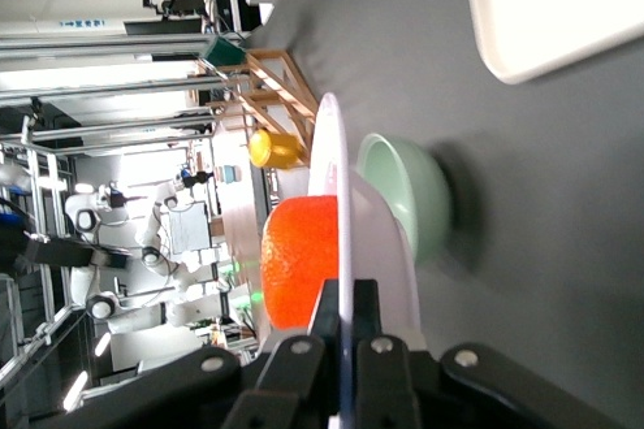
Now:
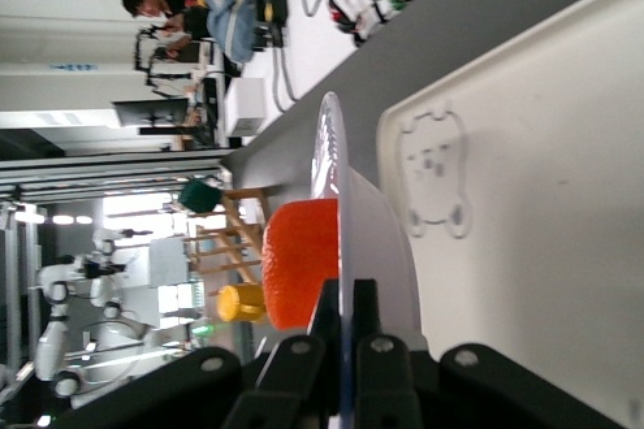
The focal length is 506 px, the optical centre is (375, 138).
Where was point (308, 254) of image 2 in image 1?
moved
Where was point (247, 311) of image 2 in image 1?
[281, 154]
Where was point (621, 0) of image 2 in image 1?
out of view
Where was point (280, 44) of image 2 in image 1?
out of view
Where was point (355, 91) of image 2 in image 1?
out of view
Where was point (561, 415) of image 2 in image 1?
on the gripper
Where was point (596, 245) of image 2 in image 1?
out of view
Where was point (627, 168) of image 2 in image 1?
out of view
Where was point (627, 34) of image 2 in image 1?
out of view
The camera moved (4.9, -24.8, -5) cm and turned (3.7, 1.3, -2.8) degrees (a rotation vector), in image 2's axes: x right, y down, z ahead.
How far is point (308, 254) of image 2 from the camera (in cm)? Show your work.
In image 1: it moved, so can't triangulate
Estimated depth ≈ 20.8 cm
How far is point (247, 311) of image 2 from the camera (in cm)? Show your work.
In image 1: (281, 154)
Lens distortion: small
Without the rotation = (281, 154) rotated by (-3.7, -1.3, 2.8) degrees = (267, 182)
Shift in y = 182 - 311 = -129 px
Pixels from centre = 182 - 138 = 44 px
Depth = (focal length × move down - pixels from centre × move ahead) / shift = (506 × (-24.8) - 44 × (-5)) / (-129) = (-12548.8 - (-220)) / (-129) = -12328.8 / (-129) = 95.6 cm
